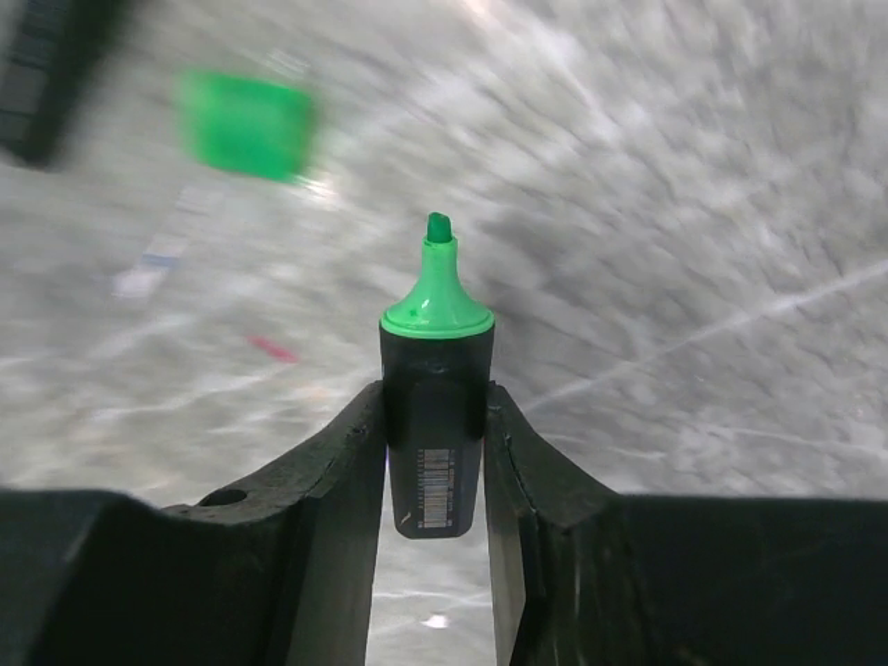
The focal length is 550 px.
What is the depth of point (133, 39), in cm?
15.6
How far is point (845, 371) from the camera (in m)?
0.180
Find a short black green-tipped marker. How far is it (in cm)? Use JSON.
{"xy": [436, 333], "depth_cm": 12.2}
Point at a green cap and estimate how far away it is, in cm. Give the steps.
Position in the image: (244, 125)
Edge pixels: (235, 170), (253, 79)
Span in pixels = √((253 - 235)² + (170 - 79)²) = 93 px
True span ≈ 2.6 cm
Distance from the camera = focal length × true span / span in pixels = 550 × 2.6 / 93 = 15.4 cm
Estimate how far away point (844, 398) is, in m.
0.183
